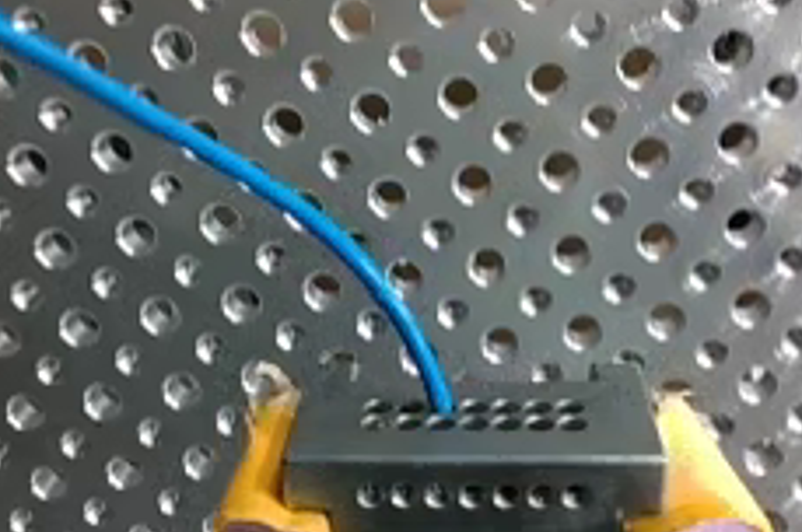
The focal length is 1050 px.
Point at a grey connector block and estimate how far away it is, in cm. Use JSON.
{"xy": [537, 467], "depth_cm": 12.1}
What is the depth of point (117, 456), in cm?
26.6
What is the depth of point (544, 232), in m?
0.243
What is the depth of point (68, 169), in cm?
24.0
